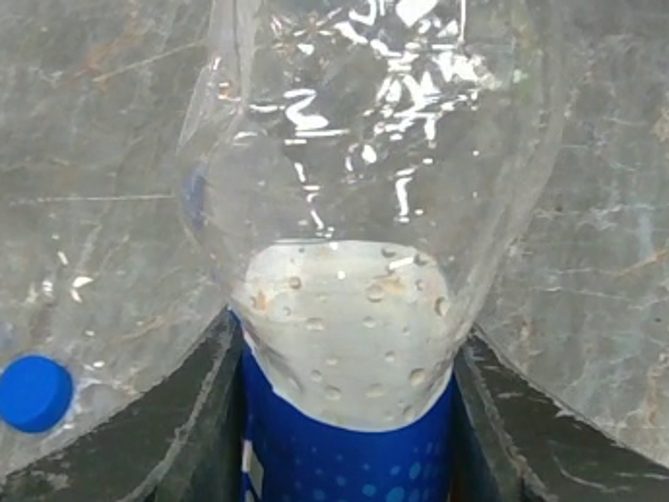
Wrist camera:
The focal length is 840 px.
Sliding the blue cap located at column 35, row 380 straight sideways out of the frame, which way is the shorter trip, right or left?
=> Left
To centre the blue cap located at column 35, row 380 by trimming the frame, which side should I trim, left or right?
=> Right
